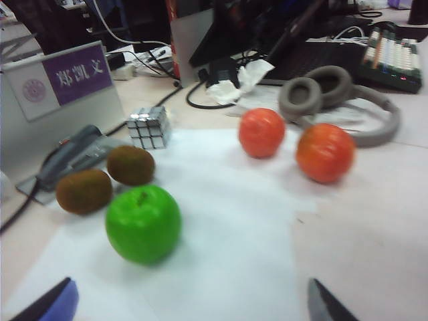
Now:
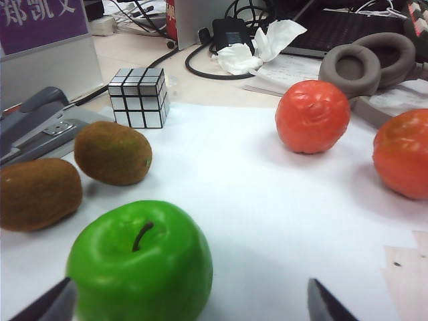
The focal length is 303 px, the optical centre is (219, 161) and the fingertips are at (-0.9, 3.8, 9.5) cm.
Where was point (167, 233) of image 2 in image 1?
[155, 198]
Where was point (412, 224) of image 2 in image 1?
[318, 198]
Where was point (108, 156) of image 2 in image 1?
[127, 167]
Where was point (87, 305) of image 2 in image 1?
[116, 233]
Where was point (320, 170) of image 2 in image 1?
[267, 168]
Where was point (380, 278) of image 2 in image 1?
[287, 229]
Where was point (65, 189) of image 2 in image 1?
[103, 187]
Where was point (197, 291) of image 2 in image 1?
[171, 227]
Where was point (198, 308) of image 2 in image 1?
[173, 240]
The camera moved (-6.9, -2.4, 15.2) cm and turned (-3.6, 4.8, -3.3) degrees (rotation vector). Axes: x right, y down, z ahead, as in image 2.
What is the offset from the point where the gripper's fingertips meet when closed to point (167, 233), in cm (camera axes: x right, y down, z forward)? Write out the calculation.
Match in image 1: (155, 198)
Lens distortion: small
With the camera's turn undone = (155, 198) rotated by (3.6, -4.8, 3.3) degrees = (127, 175)
Parallax in y = 175 − 233 = -58 px
Pixels from centre = 175 − 161 = 14 px
Depth = (focal length × move down − pixels from centre × move ahead) ÷ parallax = (303 × (-2.4) − 14 × 15.2) ÷ (-58) = (-727.2 − 212.8) ÷ (-58) = -940 ÷ (-58) = 16.2 cm
Right of the camera = (x − centre x) × depth ÷ focal length = (167 − 219) × 16.2 ÷ 303 = -2.8 cm
Down from the camera = (y − centre y) × depth ÷ focal length = (233 − 161) × 16.2 ÷ 303 = 3.8 cm
Offset = (right, down, depth) − fingertips = (-2.8, 3.8, 16.2) − (-0.9, 3.8, 9.5) = (-1.9, 0.0, 6.7) cm
Is that point where the fingertips would close? no
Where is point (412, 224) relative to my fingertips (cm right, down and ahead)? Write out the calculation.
Match in image 1: (318, 198)
Lens distortion: small
With the camera's turn undone = (318, 198) rotated by (3.6, -4.8, 3.3) degrees = (288, 183)
Parallax in x = 288 − 412 = -124 px
Pixels from centre = 288 − 219 = 69 px
Depth = (focal length × move right − pixels from centre × move ahead) ÷ parallax = (303 × (-6.9) − 69 × 15.2) ÷ (-124) = (-2090.7 − 1048.8) ÷ (-124) = -3139.5 ÷ (-124) = 25.3 cm
Right of the camera = (x − centre x) × depth ÷ focal length = (412 − 219) × 25.3 ÷ 303 = 16.1 cm
Down from the camera = (y − centre y) × depth ÷ focal length = (224 − 161) × 25.3 ÷ 303 = 5.3 cm
Offset = (right, down, depth) − fingertips = (16.1, 5.3, 25.3) − (-0.9, 3.8, 9.5) = (17.0, 1.5, 15.8) cm
Is that point where the fingertips would close? no
